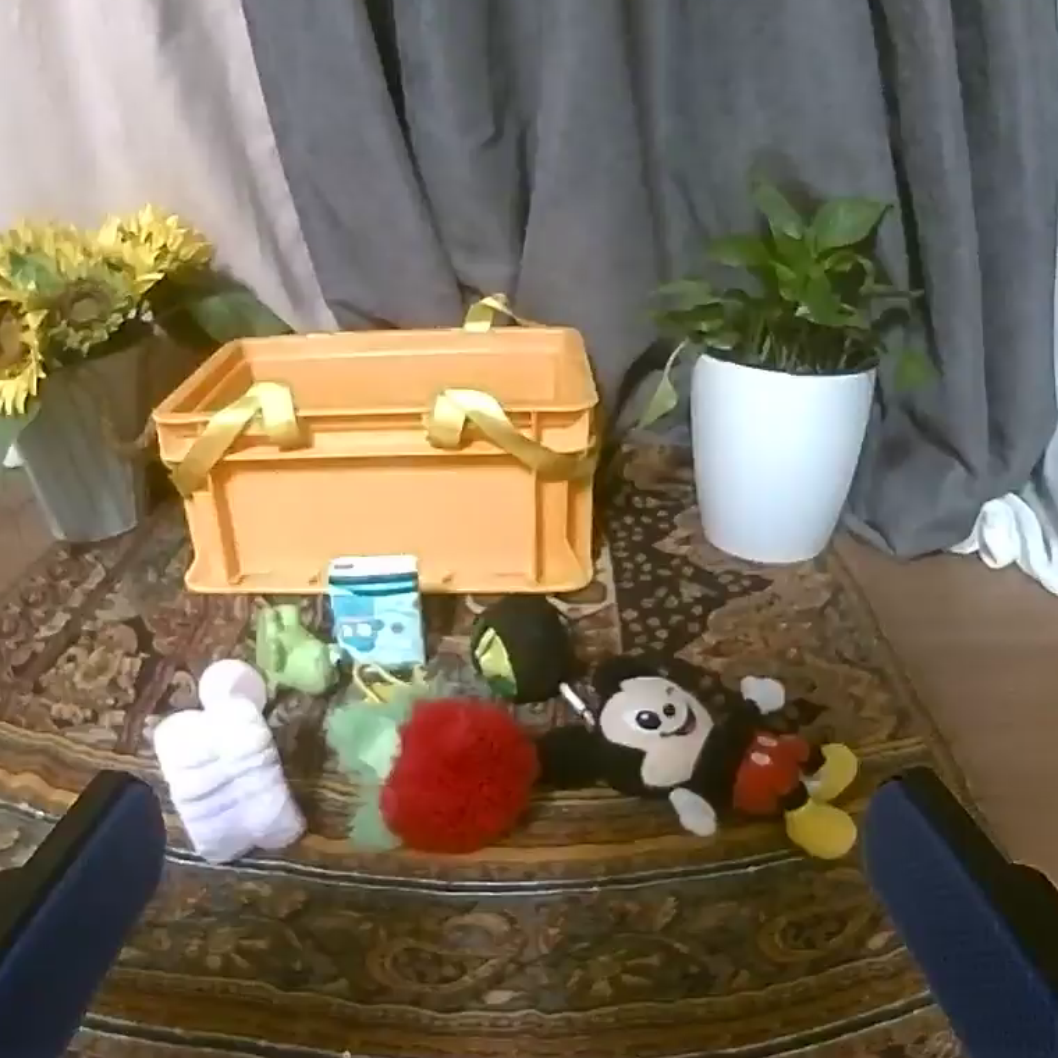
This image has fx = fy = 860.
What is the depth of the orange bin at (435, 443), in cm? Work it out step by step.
Actual size ≈ 28.3 cm
Opposite edges: (167, 466), (593, 458)
Size in the image = √((593 - 167)² + (466 - 458)²) = 426 px
Depth = focal length × actual size / size in the image = 860 × 28.3 / 426 = 57.1 cm
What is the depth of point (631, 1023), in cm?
30.8
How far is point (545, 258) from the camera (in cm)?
68.2
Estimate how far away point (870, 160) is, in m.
0.564
